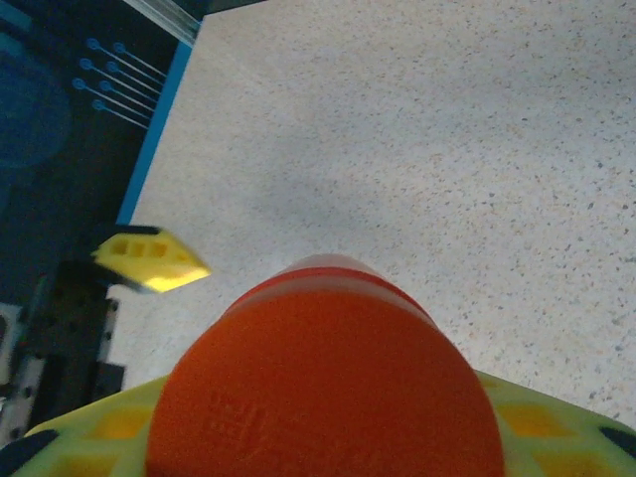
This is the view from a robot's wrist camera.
Is the camera closer to the point at 447,134 than to the point at 37,53?
Answer: Yep
Need the closer of the point at 158,83 and the point at 123,344 to the camera. Reply in plain English.
Answer: The closer one is the point at 123,344.
The point at 138,44 closer than 200 cm to the lens?
Answer: Yep
Camera-wise, the point at 418,227 or the point at 222,439, which is closer? Reply in plain English.
Answer: The nearer one is the point at 222,439.
